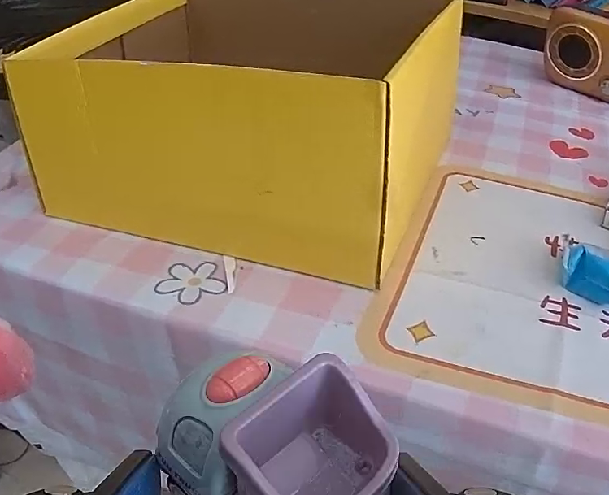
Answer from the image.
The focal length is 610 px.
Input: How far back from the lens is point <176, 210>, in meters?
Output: 0.342 m, roughly.
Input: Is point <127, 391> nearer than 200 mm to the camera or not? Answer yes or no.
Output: no
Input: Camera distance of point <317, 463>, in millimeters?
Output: About 120 mm from the camera.
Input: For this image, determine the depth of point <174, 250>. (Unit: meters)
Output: About 0.355 m from the camera.
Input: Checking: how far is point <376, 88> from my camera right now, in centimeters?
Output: Point <376, 88> sits about 25.4 cm away.
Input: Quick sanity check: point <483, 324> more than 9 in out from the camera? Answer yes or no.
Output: yes
